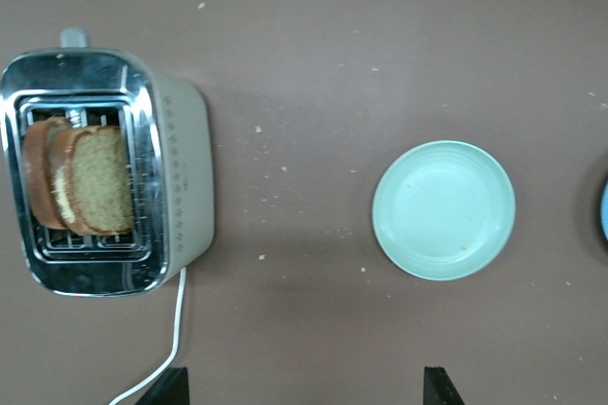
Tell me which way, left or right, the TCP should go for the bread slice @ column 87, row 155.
Left, that's it.

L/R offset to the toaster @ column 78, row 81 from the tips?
Just about 23.0 cm left.

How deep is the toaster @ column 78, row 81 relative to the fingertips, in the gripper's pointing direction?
22.4 cm or so.

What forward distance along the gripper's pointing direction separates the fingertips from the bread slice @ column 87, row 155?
Close to 21.0 cm.

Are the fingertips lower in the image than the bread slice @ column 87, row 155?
Yes.

